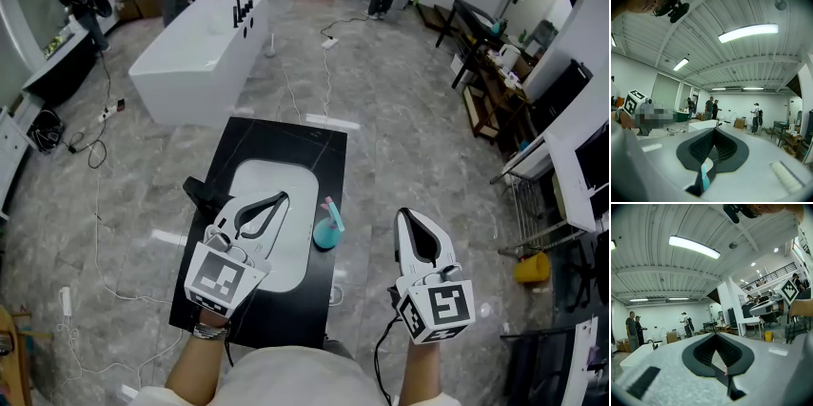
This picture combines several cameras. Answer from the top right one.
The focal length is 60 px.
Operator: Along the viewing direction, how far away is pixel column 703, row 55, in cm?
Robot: 186.3 cm.
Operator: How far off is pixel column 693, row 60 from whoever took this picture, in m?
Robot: I'd say 2.184 m.
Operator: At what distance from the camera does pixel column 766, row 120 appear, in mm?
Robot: It's 3225 mm away.
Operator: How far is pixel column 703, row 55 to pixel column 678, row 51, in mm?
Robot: That's roughly 968 mm.
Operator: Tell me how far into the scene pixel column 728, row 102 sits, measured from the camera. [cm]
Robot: It's about 523.9 cm away.
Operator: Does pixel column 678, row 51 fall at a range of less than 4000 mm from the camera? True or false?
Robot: True.
